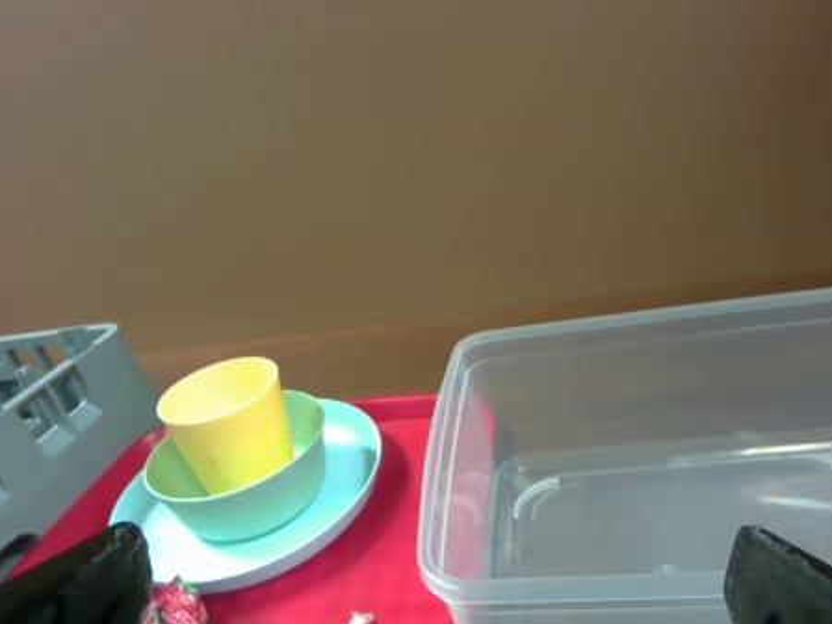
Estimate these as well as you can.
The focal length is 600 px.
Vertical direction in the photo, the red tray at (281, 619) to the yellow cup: up.
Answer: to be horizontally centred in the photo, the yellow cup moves right.
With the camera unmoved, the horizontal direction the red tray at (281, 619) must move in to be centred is right.
